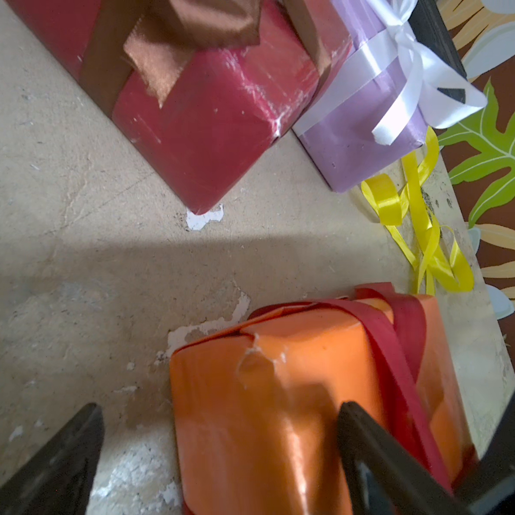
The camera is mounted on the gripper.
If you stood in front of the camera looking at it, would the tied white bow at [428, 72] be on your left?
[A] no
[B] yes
[B] yes
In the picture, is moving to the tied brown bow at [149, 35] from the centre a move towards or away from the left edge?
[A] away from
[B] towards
[B] towards
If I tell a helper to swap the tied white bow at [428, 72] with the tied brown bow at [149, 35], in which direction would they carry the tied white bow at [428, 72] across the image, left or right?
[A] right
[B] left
[B] left
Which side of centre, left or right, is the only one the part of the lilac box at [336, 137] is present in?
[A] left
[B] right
[B] right
